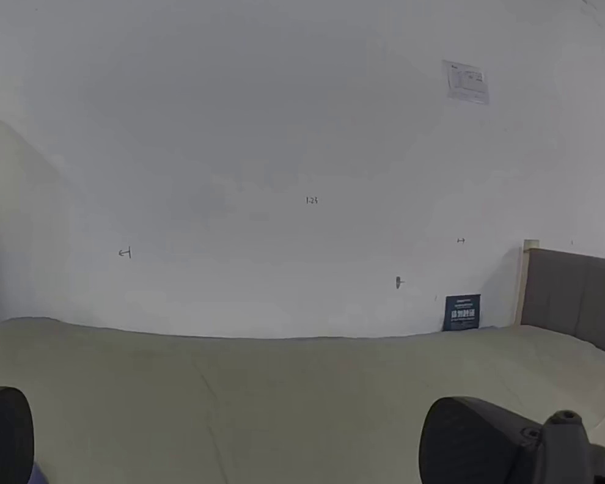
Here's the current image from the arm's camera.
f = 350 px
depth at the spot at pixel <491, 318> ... 134.9 cm
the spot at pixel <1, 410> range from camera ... 5.6 cm
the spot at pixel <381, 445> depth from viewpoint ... 56.3 cm
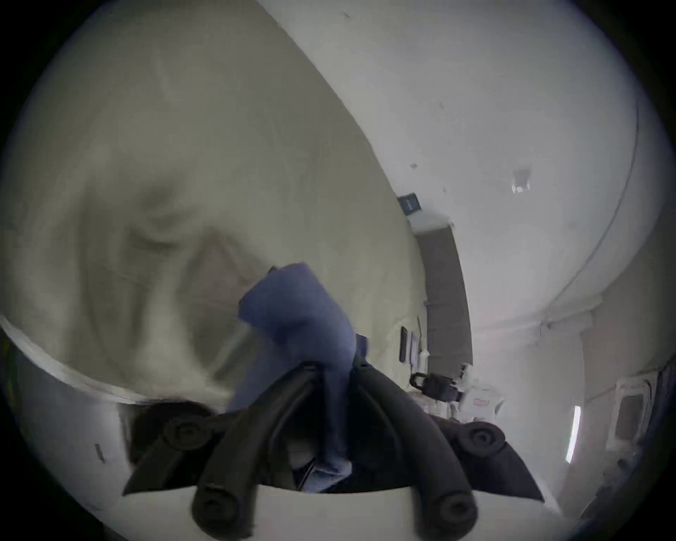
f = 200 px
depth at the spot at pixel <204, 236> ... 20.1 cm
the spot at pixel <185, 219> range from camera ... 18.1 cm
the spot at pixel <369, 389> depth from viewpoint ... 7.2 cm
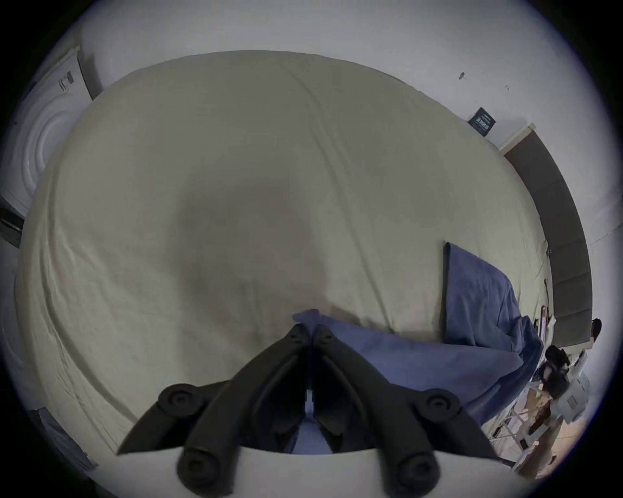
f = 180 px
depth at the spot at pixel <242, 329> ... 12.4 cm
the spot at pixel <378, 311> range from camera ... 15.1 cm
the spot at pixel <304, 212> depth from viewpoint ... 16.3 cm
